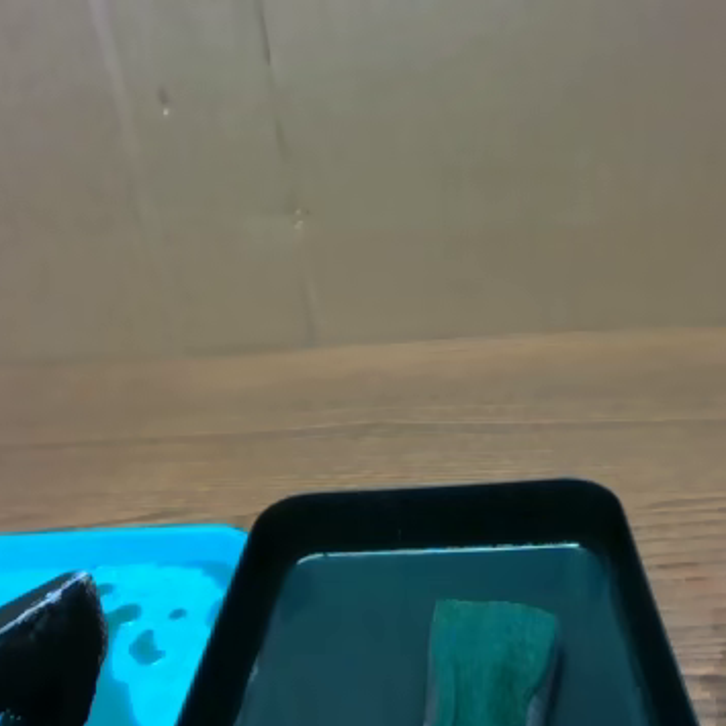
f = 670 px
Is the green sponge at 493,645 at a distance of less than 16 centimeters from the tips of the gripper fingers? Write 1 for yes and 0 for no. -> 0
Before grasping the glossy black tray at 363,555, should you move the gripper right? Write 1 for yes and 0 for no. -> 0
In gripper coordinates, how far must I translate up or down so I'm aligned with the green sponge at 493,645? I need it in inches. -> 6.2 inches down.
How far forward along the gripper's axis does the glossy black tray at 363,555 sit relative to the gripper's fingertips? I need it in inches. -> Around 8.7 inches.
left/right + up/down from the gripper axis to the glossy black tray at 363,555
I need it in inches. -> 1.3 inches left, then 7.0 inches down.
